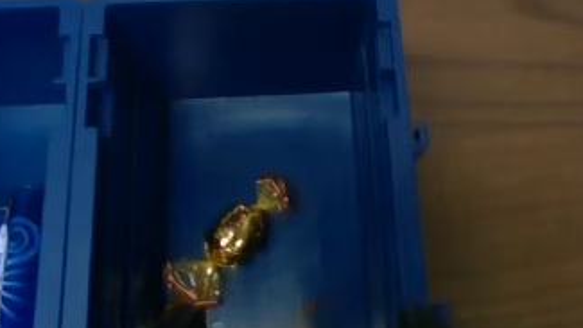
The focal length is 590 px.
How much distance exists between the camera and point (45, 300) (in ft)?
0.534

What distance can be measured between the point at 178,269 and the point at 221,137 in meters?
0.058

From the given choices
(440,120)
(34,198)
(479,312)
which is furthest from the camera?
(440,120)

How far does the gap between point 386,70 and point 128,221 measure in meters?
0.098

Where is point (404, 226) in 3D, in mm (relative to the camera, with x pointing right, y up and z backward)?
(32, -18, -166)

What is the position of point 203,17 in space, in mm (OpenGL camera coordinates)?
(-29, 49, -194)

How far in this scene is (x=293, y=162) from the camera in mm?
252

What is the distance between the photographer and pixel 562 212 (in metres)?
0.251

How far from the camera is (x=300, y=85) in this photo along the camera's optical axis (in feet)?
0.817

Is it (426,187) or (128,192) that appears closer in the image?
(128,192)

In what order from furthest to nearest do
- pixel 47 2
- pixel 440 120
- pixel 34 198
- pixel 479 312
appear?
pixel 440 120 > pixel 479 312 > pixel 34 198 > pixel 47 2

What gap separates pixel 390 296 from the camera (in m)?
0.182

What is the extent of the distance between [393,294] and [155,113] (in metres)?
0.119

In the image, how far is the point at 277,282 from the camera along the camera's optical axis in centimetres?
24.0

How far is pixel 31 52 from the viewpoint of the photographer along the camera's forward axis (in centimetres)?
21.3

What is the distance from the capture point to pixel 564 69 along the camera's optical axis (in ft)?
0.880

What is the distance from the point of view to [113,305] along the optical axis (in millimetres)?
182

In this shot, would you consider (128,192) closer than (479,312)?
Yes

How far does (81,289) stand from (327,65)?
12.2 centimetres

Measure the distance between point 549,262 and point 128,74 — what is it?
18.5 cm

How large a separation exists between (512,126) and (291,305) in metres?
0.126

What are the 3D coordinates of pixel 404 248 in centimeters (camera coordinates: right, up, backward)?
(3.2, -2.3, -16.5)
